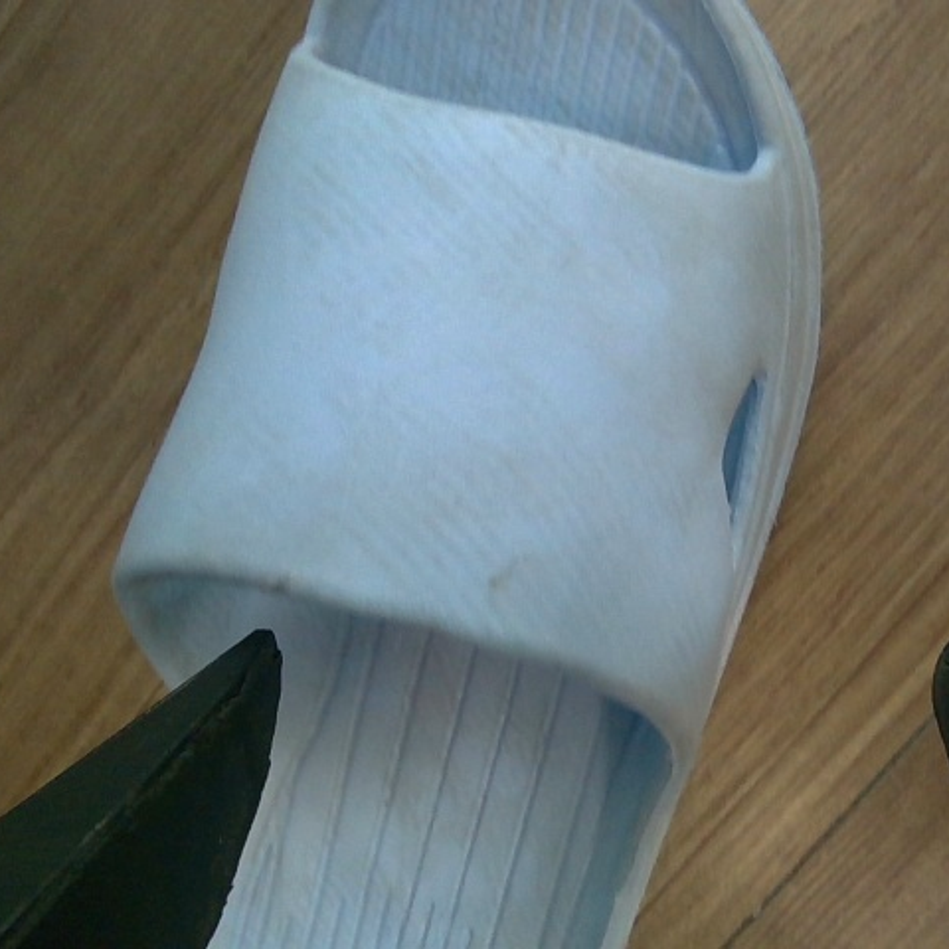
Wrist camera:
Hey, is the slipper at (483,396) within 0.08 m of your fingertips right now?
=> yes
